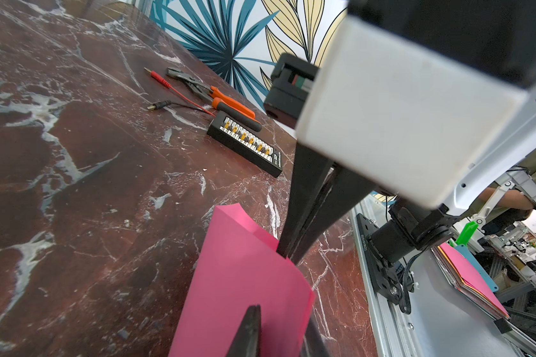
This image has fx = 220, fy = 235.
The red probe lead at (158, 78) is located 41.3 cm from the end effector's fingertips.
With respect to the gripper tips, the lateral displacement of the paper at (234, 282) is 2.3 cm to the left.
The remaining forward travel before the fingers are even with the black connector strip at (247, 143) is 31.6 cm.
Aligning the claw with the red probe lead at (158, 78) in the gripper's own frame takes 20.2 cm to the left and 8.3 cm up.
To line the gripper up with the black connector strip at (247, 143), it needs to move 5.0 cm to the left.
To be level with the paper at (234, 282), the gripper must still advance 2.1 cm.
